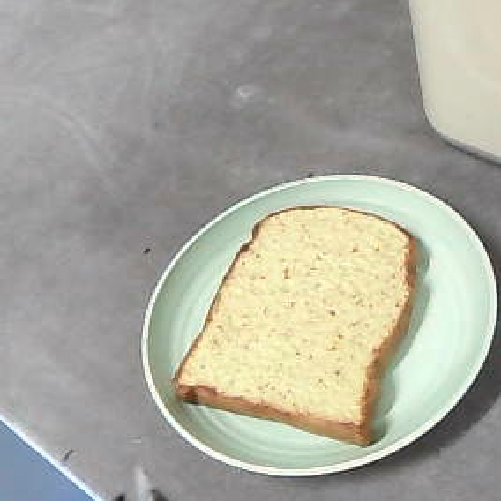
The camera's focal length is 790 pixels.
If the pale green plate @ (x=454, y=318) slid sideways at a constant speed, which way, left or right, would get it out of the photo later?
left
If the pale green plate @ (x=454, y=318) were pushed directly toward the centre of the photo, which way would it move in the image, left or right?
left
